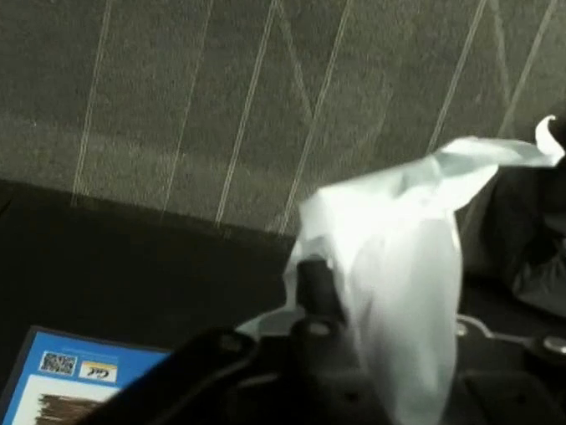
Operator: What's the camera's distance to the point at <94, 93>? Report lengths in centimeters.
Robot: roughly 89 cm
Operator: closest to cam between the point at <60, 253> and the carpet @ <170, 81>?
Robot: the point at <60, 253>
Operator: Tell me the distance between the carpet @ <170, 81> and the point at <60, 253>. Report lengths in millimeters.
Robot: roughly 332 mm
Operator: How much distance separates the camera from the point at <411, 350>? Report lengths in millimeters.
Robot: roughly 132 mm
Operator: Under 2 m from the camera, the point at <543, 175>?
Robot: yes
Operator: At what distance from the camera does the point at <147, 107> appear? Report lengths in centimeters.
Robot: roughly 91 cm
